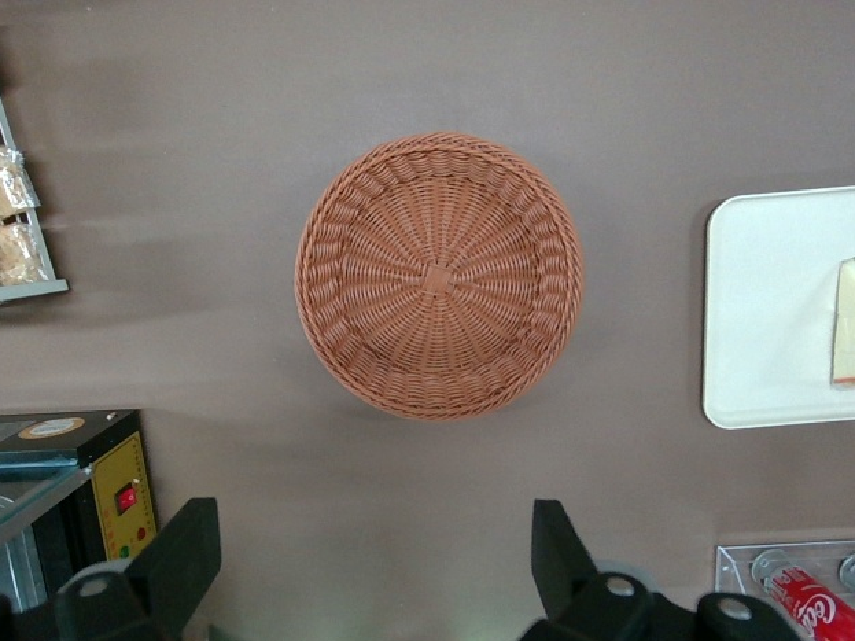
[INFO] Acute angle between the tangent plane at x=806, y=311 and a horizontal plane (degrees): 0°
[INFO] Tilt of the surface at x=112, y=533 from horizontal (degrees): 89°
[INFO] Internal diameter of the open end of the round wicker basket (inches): 11 inches
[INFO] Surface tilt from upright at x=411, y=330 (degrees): 89°
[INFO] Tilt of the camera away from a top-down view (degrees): 10°
